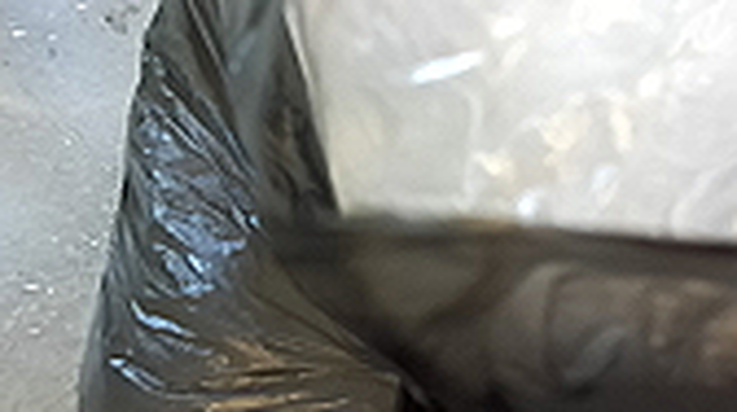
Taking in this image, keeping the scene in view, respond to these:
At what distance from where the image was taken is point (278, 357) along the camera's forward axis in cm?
13.6

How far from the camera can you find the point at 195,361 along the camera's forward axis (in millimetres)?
138

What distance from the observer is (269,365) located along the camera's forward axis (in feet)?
0.45

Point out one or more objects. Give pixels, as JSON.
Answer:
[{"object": "black trash bag", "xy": [186, 221]}]
